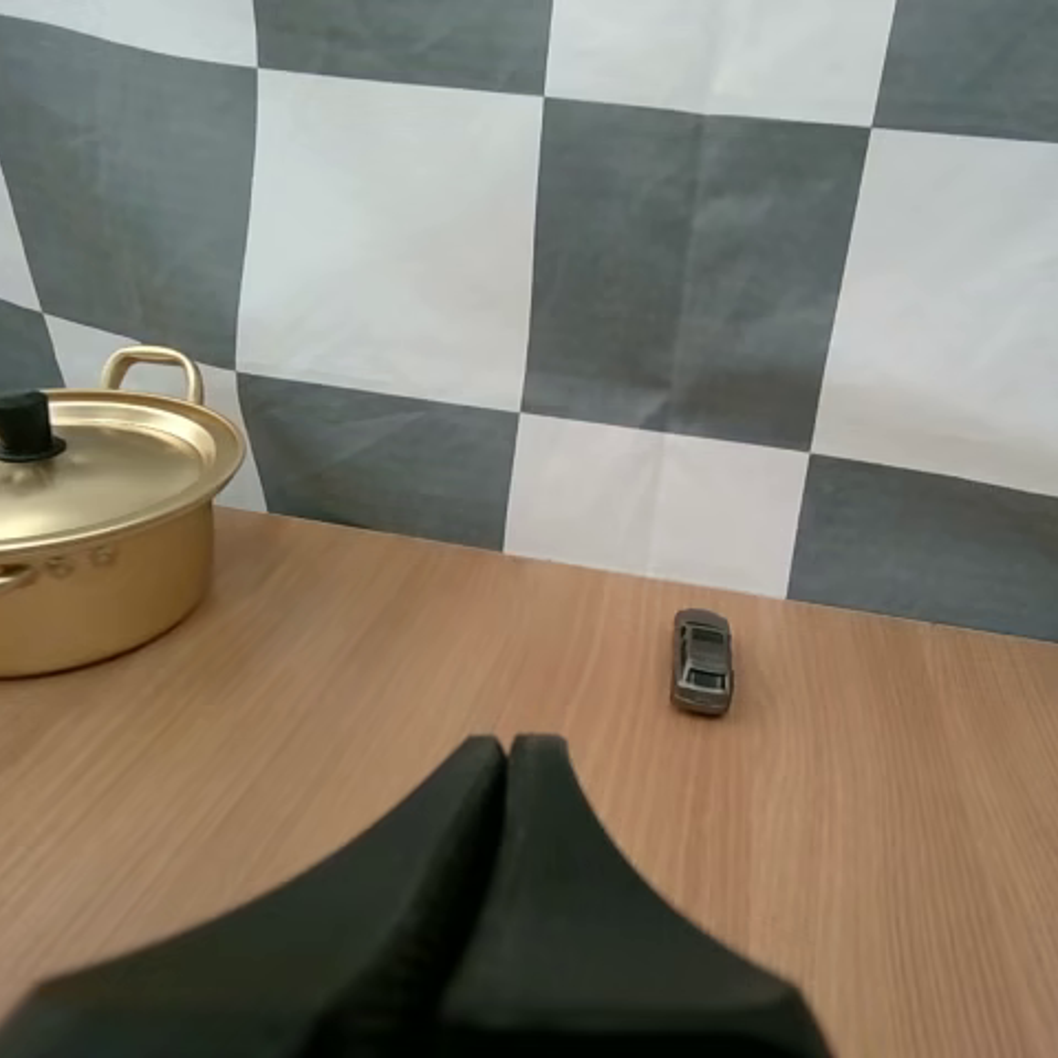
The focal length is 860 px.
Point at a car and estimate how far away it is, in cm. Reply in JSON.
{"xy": [702, 662], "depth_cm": 36.7}
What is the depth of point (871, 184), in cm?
39.6
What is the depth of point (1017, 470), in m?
0.419
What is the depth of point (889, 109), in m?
0.385
